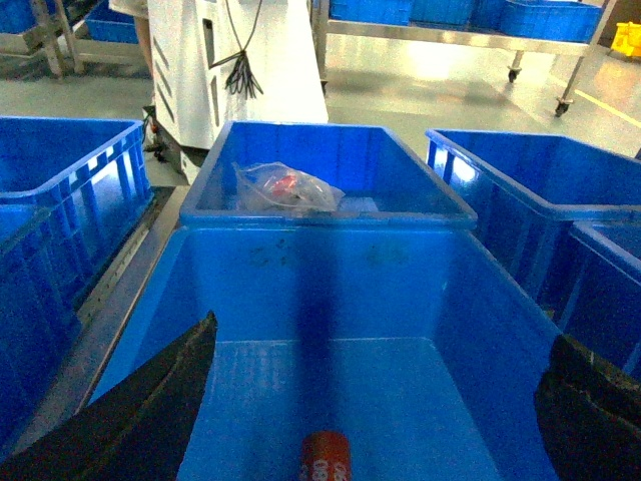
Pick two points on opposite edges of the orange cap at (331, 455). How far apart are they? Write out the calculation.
Actual span: about 4.1 cm
Edge pixels: (300, 455), (350, 455)
Span in the image = 350 - 300 = 50 px
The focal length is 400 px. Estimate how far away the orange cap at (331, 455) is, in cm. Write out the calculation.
Depth = focal length * actual span / span in the image = 400 * 4.1 / 50 = 32.8 cm
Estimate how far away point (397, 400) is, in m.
0.437
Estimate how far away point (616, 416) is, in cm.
7.4
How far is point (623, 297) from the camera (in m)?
0.427
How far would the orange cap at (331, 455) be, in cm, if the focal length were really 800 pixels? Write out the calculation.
Depth = focal length * actual span / span in the image = 800 * 4.1 / 50 = 65.6 cm
